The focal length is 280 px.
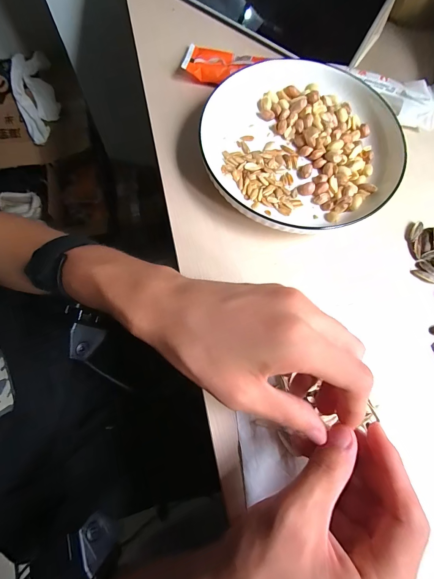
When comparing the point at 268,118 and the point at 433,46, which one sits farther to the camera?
the point at 433,46

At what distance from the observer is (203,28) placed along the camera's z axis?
0.316 metres

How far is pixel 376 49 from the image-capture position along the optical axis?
0.367 metres

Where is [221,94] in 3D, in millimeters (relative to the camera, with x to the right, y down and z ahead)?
(4, -186, 264)

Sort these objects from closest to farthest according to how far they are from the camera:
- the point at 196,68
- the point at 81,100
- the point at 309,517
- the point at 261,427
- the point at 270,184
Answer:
the point at 309,517 < the point at 261,427 < the point at 270,184 < the point at 196,68 < the point at 81,100

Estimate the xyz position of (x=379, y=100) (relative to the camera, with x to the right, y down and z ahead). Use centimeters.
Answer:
(15.5, -18.2, 27.2)

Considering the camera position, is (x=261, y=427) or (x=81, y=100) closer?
(x=261, y=427)

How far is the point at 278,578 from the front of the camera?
5.64 inches

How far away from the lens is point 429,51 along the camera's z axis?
35.9cm

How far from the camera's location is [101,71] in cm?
72.3

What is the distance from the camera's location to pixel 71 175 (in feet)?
3.011

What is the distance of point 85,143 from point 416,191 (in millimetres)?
941

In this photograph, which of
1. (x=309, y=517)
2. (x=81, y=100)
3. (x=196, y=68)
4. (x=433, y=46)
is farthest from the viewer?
(x=81, y=100)

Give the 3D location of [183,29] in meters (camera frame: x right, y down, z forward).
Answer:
(-0.039, -0.300, 0.315)

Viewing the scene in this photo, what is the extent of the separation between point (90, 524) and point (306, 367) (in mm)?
193

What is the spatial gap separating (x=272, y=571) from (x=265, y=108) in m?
0.350

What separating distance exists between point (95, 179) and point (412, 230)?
0.917m

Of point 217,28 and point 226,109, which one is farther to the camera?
point 217,28

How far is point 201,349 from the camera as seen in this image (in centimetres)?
15.7

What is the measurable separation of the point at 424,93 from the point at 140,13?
33.0 cm

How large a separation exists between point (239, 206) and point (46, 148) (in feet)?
3.142

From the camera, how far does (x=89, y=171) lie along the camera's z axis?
2.984 ft

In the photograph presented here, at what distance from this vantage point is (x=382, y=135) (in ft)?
0.895
